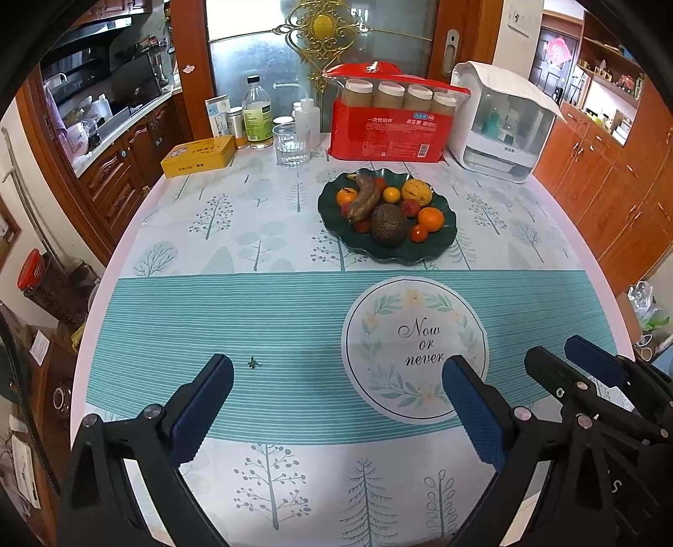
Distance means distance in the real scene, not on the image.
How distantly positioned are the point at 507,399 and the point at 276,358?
1.016 ft

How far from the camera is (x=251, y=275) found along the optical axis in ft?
1.188

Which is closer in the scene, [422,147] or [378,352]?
[378,352]

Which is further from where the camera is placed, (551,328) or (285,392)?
(551,328)

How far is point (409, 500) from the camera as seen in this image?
202mm

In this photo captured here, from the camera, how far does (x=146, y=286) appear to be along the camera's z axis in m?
0.343

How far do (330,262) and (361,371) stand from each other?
165 mm

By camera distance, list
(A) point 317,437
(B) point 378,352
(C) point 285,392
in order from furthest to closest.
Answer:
1. (B) point 378,352
2. (C) point 285,392
3. (A) point 317,437

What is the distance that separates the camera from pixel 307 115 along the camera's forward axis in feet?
1.684

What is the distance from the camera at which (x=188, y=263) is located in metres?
0.371

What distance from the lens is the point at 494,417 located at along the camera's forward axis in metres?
0.064

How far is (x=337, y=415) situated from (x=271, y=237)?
0.926ft

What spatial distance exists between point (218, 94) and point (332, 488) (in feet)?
2.877

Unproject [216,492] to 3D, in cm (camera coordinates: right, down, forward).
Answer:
(-13.2, 23.2, 19.6)

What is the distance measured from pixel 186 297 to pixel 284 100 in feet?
1.775

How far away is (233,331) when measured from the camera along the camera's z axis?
0.312 metres

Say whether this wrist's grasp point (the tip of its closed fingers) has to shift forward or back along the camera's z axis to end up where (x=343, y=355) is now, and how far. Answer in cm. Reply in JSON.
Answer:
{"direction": "forward", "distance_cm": 17.1}

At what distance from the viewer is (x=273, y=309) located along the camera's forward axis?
33.3 cm

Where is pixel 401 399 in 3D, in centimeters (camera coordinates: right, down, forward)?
(7.7, 13.3, 27.2)

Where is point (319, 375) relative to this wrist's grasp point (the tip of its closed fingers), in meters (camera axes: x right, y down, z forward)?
(-0.018, 0.070, 0.156)

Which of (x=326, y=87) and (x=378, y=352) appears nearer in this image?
(x=378, y=352)

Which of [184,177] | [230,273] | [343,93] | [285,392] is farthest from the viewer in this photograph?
[184,177]

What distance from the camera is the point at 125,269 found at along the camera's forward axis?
0.360m

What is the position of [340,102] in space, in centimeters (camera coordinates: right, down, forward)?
(1.1, -36.4, 42.4)

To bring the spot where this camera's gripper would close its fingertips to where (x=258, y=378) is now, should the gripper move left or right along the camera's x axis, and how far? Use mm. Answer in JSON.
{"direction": "left", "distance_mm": 90}

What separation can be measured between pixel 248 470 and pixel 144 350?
218 mm

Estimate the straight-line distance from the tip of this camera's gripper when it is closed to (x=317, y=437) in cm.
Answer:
17.5
